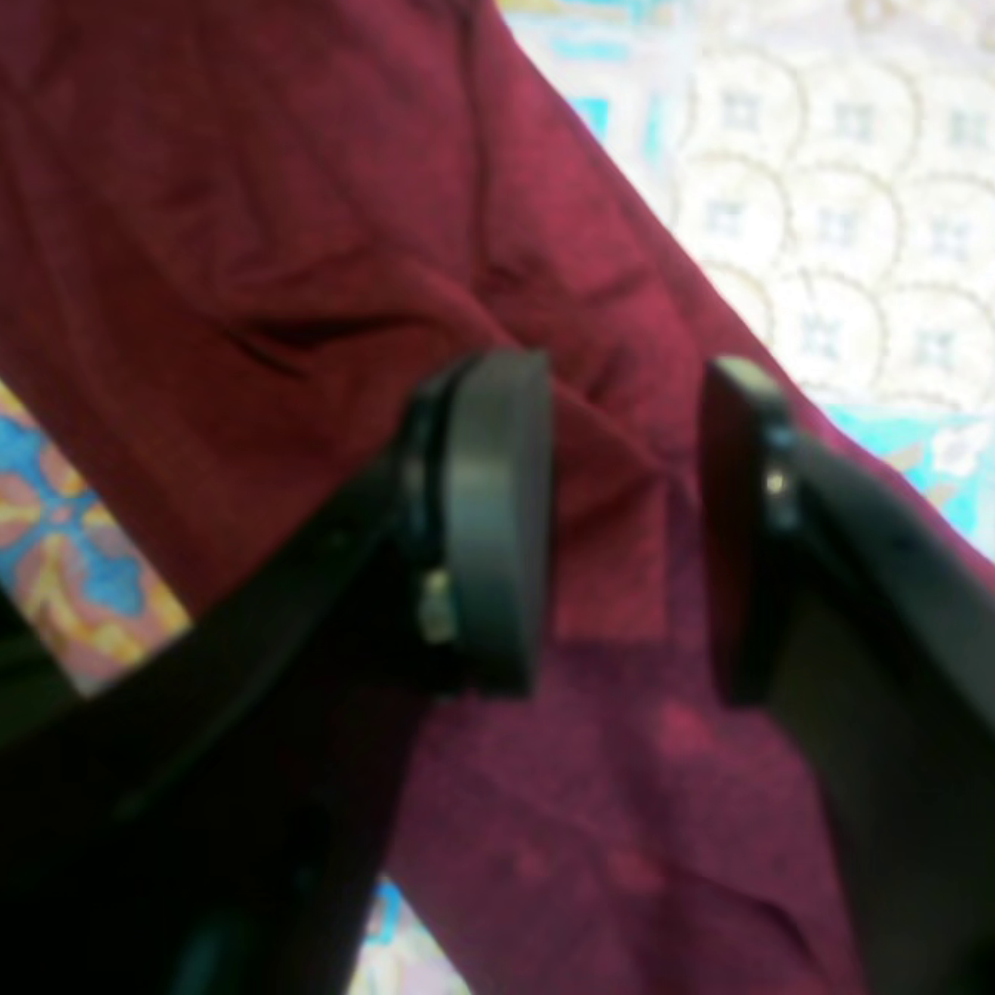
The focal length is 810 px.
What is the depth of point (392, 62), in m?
0.20
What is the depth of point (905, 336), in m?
0.20
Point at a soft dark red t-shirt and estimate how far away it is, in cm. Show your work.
Location: (235, 184)
Edges: (157, 565), (633, 193)
Span in the image = sqrt((633 - 157)^2 + (565 - 193)^2) = 604 px
True span ≈ 14.8 cm
Depth = focal length * true span / span in the image = 810 * 14.8 / 604 = 19.8 cm
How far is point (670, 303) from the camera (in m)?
0.20
